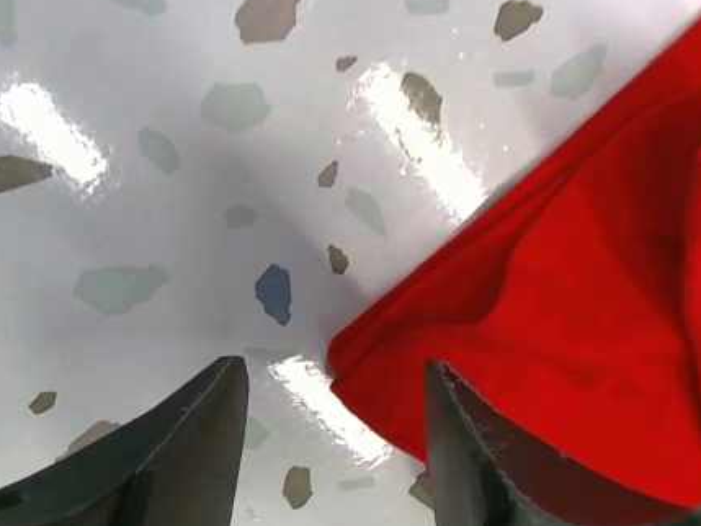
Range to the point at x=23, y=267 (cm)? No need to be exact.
15 cm.
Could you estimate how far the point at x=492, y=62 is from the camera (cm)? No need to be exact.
15 cm.
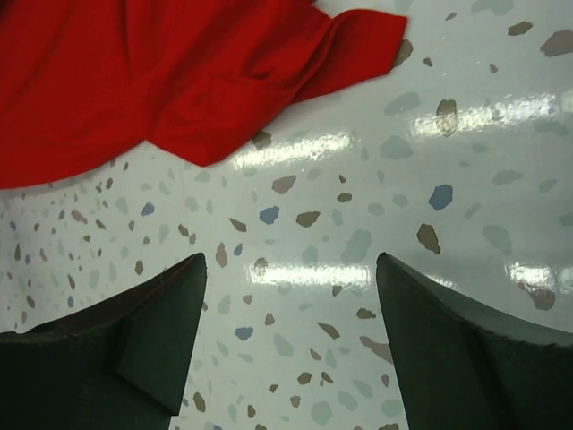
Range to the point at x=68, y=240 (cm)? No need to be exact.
40 cm.
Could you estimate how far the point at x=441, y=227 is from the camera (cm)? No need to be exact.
21 cm.
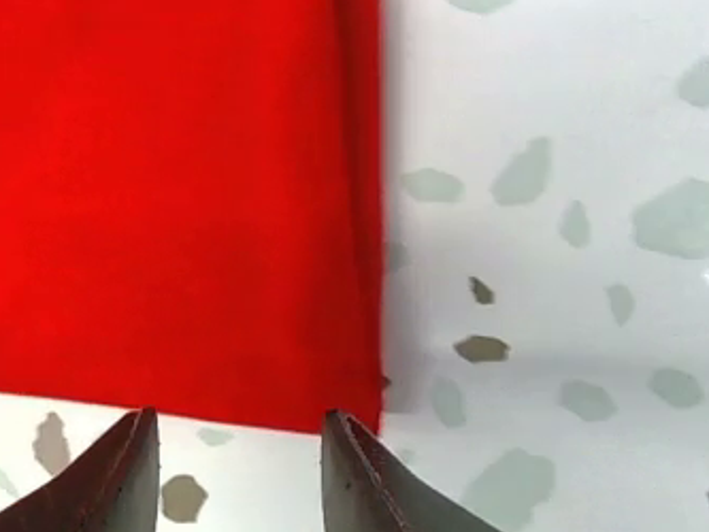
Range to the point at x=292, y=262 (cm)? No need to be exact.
17 cm.
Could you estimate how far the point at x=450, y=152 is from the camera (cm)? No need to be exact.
17 cm.
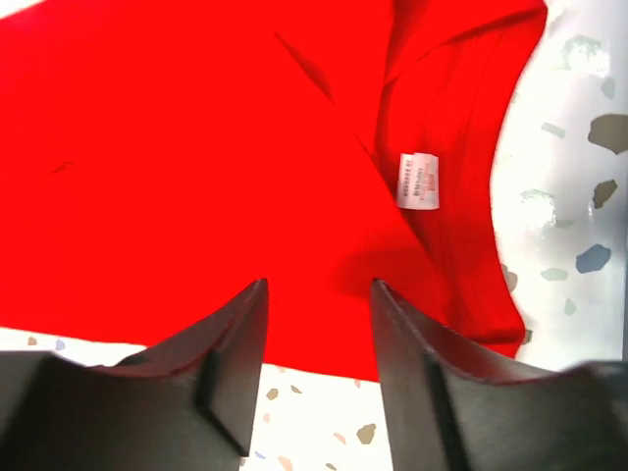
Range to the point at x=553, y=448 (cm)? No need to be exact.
4 cm.
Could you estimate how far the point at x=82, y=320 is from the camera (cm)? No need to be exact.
30 cm.
